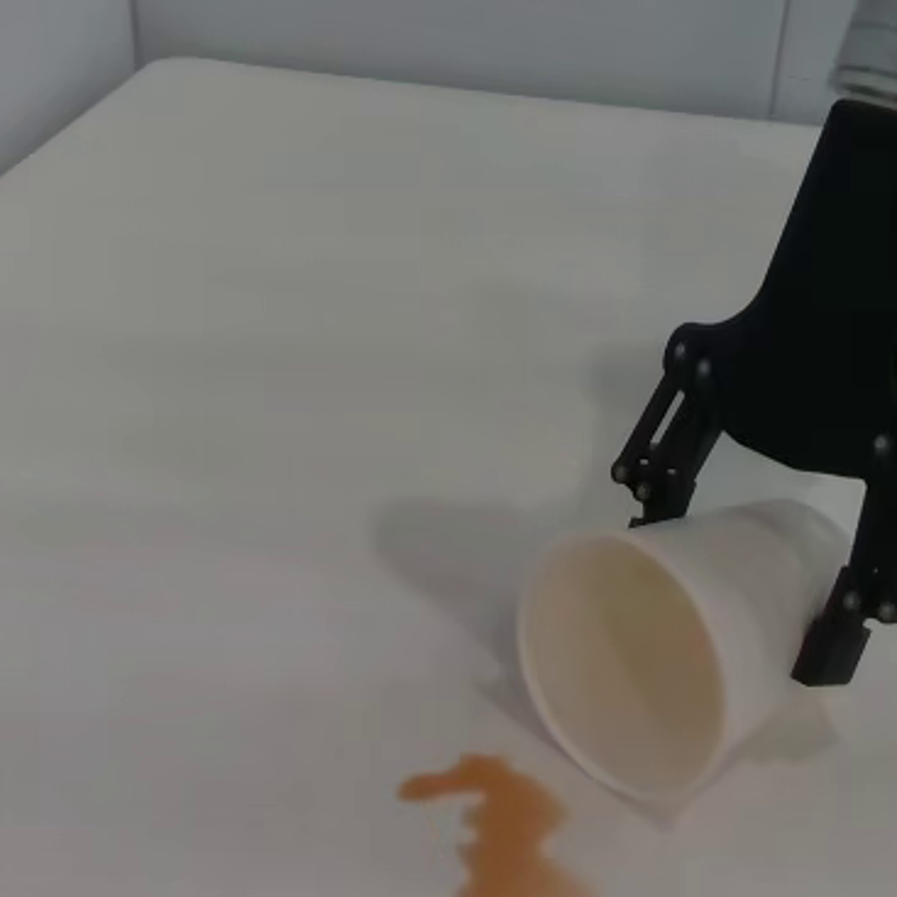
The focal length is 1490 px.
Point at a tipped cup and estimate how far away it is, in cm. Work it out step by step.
Position in the image: (653, 656)
Edges: (601, 531), (776, 715)
Apparent size = √((776 - 601)² + (715 - 531)²) = 254 px
Real size ≈ 6.6 cm
Distance from the camera = focal length · real size / apparent size = 1490 · 6.6 / 254 = 38.7 cm
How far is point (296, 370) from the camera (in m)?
0.596
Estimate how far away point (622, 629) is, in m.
0.418
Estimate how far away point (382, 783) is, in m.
0.403
